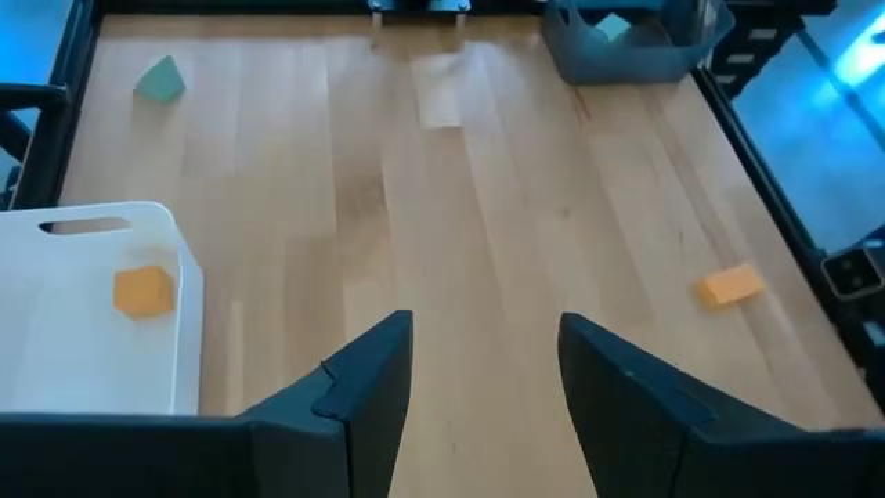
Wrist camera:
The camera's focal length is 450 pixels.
Tell me how far the end effector's fingertips are from the white bin at (90, 361). A rough figure will do. Tell me briefly.
=> 38 cm in a straight line.
